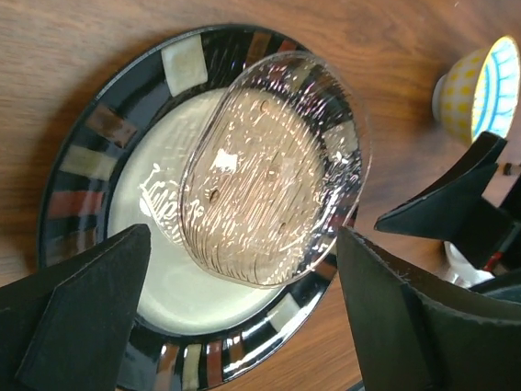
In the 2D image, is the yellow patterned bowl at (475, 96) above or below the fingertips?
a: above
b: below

a

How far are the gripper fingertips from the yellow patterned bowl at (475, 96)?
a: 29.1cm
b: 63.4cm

a

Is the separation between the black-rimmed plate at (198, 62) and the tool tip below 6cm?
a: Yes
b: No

b

